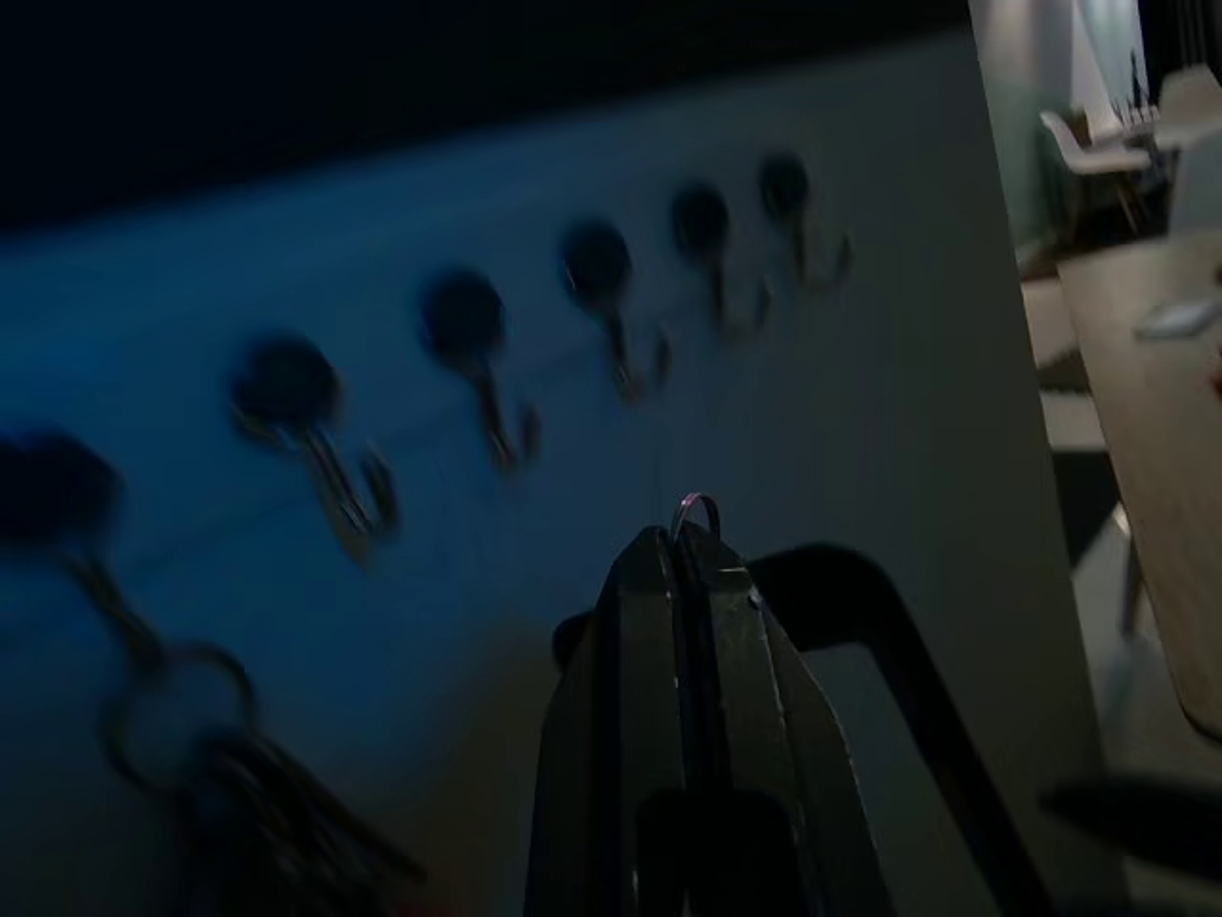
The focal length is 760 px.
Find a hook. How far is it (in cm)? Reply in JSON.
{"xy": [287, 390], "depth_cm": 13.8}
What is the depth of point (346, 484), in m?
0.14
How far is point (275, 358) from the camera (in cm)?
13.7
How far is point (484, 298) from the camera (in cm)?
16.5
